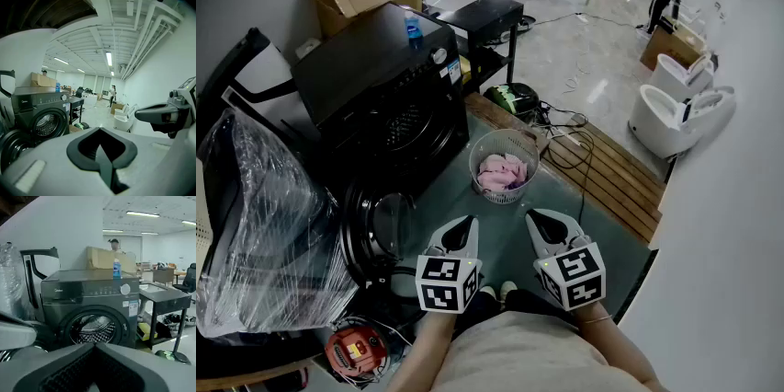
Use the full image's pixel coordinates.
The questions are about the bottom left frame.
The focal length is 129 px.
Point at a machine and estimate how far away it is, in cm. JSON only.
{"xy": [87, 309], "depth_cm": 72.2}
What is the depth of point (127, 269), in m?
1.383
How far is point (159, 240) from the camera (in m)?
5.265
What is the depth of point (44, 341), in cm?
62.0
